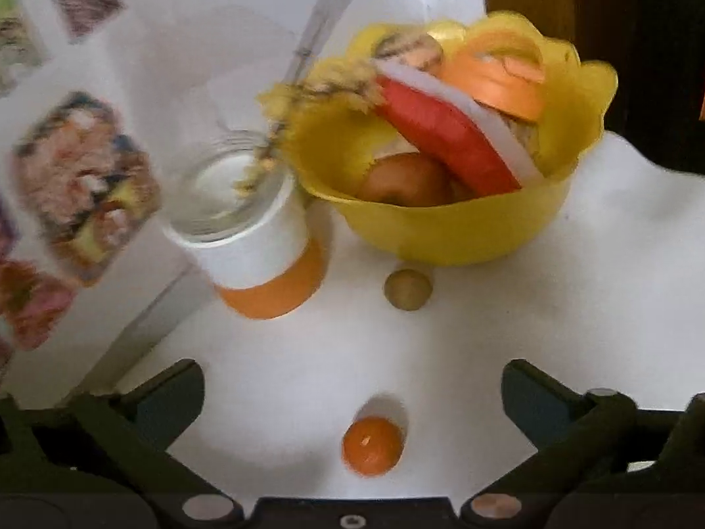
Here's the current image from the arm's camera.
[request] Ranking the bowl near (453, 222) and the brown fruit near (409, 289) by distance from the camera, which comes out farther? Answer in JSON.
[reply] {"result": "brown fruit"}
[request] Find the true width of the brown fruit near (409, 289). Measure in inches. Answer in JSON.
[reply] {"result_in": 1.2}
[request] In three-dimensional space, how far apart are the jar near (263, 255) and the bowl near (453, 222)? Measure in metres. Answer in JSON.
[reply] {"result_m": 0.109}
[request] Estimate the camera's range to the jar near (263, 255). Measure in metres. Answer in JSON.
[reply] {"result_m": 0.281}
